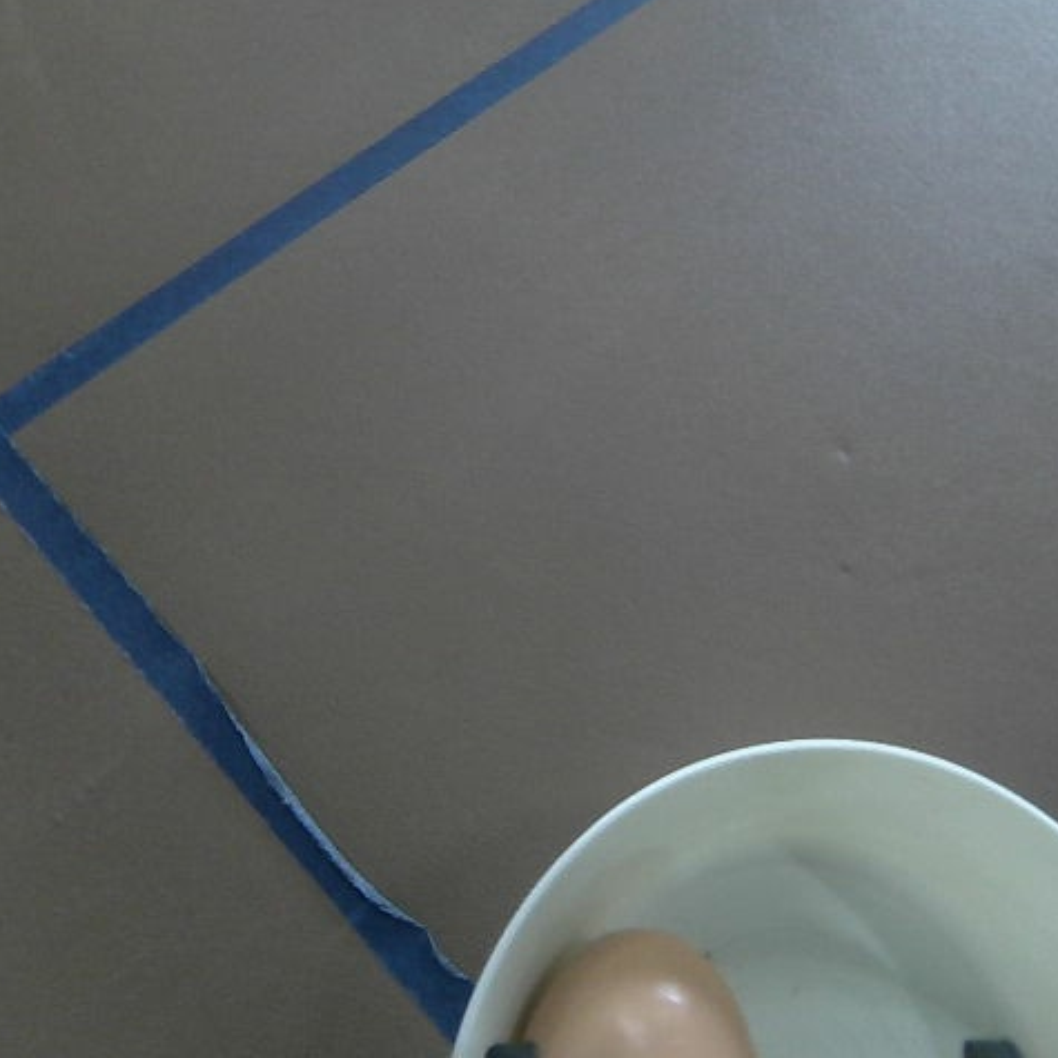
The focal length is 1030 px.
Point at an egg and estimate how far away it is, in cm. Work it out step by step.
Pixel: (635, 996)
Endpoints: (537, 994), (731, 994)
Apparent span = 731 - 537 = 194 px
Actual span ≈ 3.4 cm
Distance = focal length · actual span / apparent span = 1030 · 3.4 / 194 = 18.1 cm
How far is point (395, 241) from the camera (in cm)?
25.8
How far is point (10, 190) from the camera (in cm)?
25.4
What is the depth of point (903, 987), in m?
0.205
